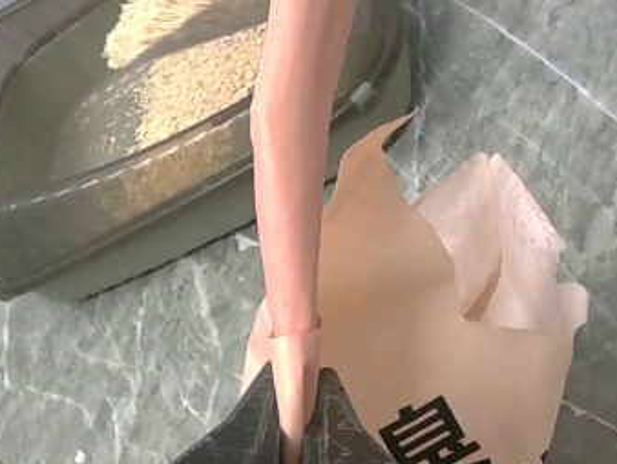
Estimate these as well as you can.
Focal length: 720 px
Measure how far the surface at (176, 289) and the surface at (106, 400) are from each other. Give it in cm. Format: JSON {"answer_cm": 8.8}
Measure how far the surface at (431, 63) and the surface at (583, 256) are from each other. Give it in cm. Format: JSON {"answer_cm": 18.1}
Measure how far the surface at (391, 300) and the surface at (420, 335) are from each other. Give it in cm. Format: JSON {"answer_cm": 1.2}
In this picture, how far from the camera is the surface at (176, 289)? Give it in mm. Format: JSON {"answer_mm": 495}
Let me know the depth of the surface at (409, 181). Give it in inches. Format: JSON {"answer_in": 17.0}
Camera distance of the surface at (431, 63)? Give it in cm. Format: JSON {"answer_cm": 47.2}
